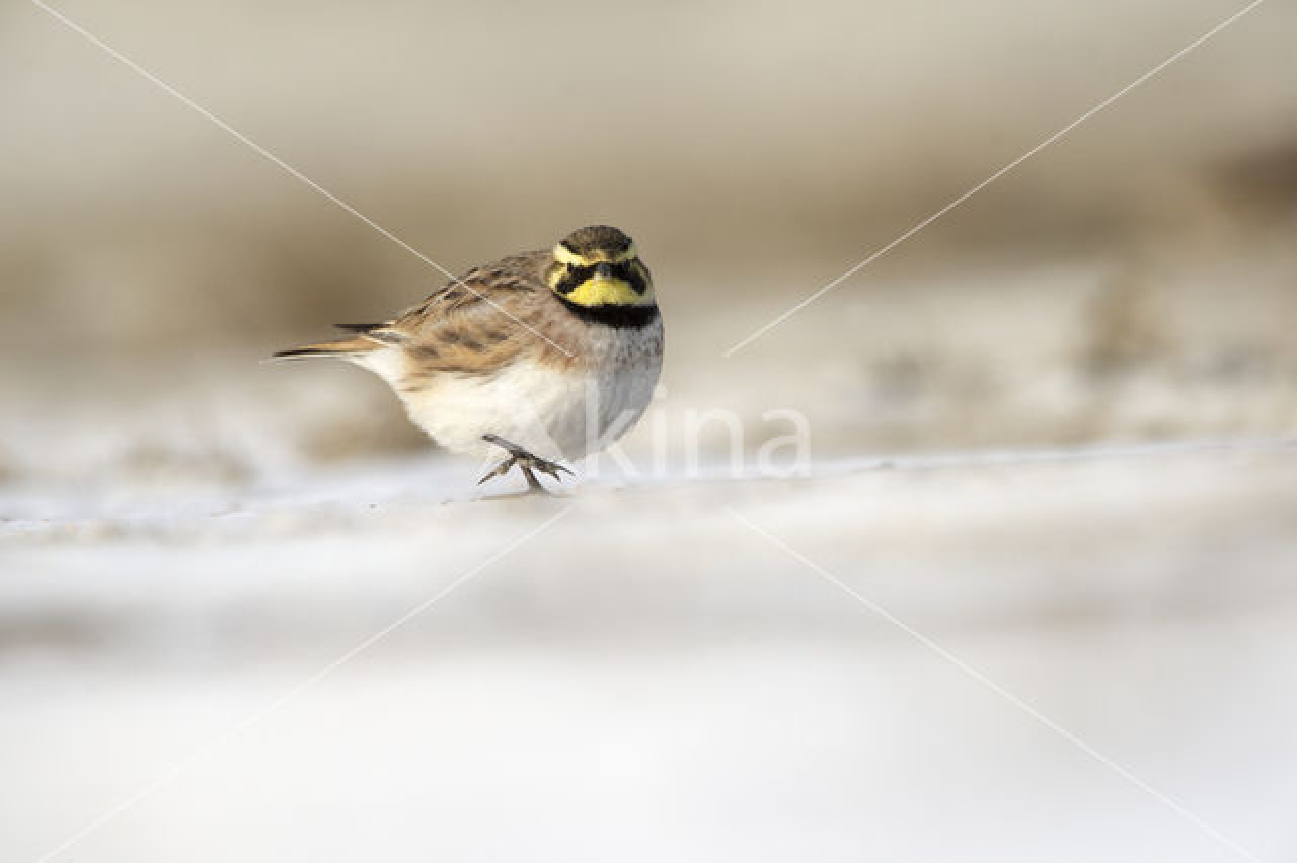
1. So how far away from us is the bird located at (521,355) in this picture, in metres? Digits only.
0.617
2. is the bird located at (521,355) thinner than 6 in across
Yes.
